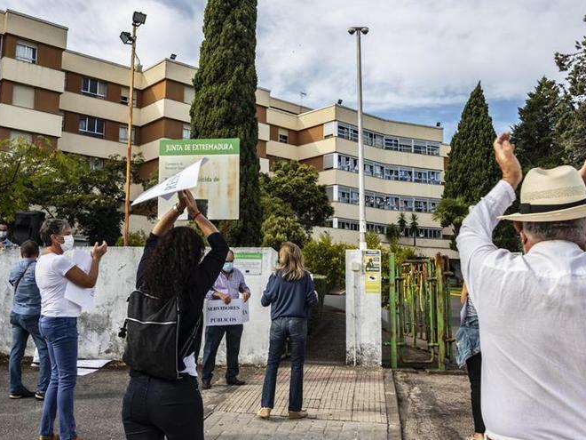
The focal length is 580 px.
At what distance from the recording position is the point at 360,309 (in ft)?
32.2

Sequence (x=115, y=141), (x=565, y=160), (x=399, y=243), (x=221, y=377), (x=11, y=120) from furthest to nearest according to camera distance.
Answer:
(x=399, y=243) → (x=115, y=141) → (x=11, y=120) → (x=565, y=160) → (x=221, y=377)

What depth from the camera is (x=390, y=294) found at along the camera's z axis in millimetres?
9838

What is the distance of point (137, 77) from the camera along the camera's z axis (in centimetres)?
4028

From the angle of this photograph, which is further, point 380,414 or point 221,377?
point 221,377

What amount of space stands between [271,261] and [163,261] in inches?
272

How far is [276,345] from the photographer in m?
6.24

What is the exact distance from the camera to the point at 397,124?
5198cm

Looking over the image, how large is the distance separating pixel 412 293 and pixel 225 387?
4.69 metres

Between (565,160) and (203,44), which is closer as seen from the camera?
(203,44)

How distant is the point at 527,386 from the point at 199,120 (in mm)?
16598

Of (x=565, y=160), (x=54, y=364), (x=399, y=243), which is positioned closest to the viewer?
(x=54, y=364)

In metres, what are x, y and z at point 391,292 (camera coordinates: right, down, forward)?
(1.67, 1.21, 9.84)

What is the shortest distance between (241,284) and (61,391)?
3875 millimetres

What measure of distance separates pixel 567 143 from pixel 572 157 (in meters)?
0.54

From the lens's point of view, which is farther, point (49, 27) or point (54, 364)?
point (49, 27)

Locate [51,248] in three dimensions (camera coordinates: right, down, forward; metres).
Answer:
(-2.16, 0.25, 5.08)

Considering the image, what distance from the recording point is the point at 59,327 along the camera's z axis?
16.0 feet

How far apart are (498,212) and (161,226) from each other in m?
1.96

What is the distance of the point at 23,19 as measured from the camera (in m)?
33.1

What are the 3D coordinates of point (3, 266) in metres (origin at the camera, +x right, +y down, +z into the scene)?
(-5.12, 0.82, 10.05)

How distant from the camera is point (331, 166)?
47.4 m

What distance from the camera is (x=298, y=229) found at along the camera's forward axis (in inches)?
1060
